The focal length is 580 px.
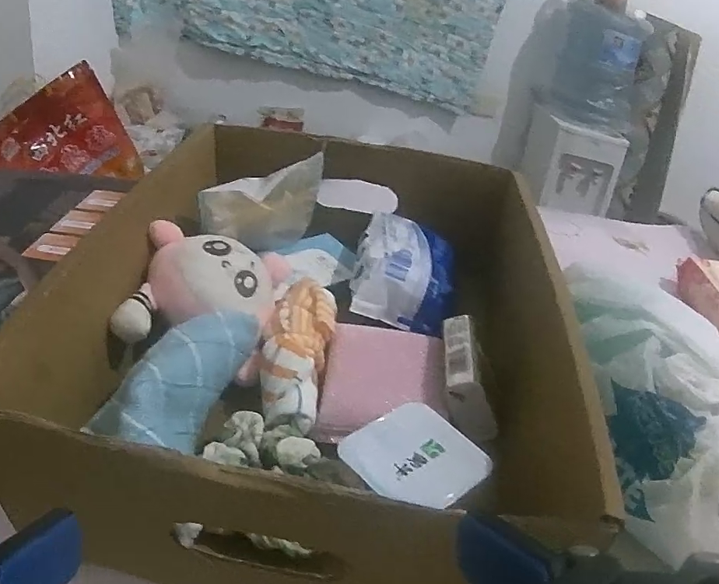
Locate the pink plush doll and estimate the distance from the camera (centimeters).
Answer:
(214, 272), 37.6 centimeters

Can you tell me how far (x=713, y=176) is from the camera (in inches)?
74.76

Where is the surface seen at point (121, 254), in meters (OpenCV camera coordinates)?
(-0.153, -0.027, 0.358)

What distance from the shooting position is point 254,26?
1.71m

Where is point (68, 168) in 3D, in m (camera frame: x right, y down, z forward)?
(-0.752, -0.353, 1.389)

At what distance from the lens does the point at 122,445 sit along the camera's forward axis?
206 mm

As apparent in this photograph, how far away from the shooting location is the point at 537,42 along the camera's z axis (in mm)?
1749

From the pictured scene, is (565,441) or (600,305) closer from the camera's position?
(565,441)

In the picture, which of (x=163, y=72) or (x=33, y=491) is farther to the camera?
(x=163, y=72)

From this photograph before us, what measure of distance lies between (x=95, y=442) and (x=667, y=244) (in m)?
0.78

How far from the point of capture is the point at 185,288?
37.0 cm

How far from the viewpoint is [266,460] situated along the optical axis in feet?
1.02

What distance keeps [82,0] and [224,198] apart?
1.41 m

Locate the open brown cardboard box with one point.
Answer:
(264, 548)

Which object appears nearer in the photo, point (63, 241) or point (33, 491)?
point (33, 491)

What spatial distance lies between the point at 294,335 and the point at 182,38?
67.01 inches

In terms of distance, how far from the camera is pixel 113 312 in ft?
1.15

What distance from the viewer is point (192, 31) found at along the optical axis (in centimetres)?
170.1

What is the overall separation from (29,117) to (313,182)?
3.809 feet
